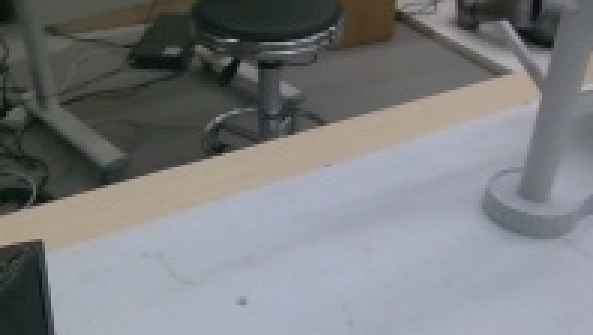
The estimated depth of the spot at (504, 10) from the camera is 2.353 meters.
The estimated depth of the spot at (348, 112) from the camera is 1.986 meters.
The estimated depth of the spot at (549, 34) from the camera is 2.331 meters.
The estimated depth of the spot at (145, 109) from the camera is 1.973 meters.
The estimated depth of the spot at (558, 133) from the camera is 0.379 meters.
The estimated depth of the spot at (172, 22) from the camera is 2.472 meters.
